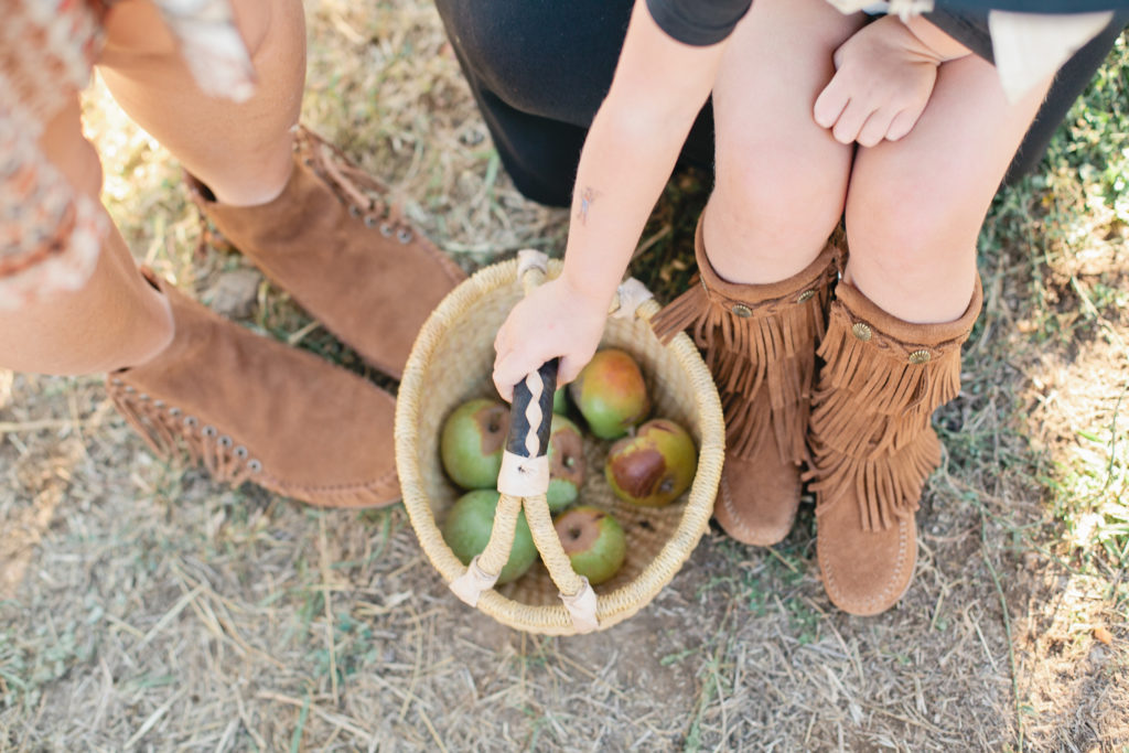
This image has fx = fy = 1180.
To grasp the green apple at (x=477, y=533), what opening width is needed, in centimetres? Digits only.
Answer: 8.3
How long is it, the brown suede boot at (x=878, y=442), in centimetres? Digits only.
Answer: 24.6
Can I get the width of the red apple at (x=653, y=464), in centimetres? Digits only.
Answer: 8.1
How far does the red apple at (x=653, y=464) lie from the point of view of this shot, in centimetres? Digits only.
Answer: 99.9
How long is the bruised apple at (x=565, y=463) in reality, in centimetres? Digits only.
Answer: 8.0
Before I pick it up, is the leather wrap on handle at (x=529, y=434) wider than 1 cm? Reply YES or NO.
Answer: YES
